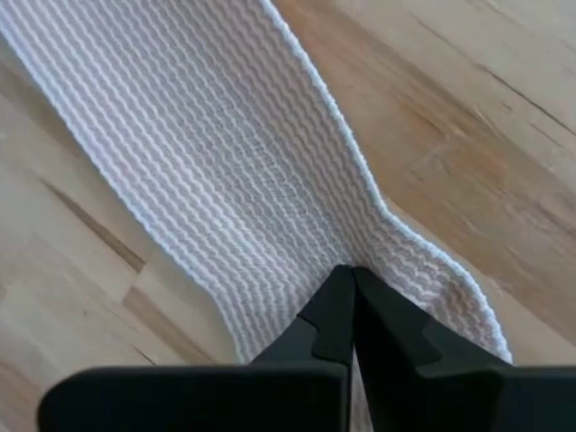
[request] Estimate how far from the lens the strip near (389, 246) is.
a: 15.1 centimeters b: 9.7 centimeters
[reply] b
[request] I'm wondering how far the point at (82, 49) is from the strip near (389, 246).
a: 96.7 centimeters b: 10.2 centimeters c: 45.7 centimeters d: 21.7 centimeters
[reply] b
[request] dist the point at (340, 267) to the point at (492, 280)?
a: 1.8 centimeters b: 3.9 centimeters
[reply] b
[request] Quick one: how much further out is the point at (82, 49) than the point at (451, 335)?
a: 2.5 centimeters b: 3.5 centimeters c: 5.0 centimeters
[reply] c
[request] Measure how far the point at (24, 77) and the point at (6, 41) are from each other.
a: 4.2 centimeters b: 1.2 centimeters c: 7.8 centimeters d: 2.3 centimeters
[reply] b
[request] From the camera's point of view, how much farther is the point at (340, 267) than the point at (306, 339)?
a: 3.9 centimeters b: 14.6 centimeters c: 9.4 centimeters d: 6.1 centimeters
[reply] a
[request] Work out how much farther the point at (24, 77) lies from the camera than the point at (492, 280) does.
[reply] 3.1 centimeters
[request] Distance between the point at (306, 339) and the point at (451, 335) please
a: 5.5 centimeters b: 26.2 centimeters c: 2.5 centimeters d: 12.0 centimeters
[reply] c
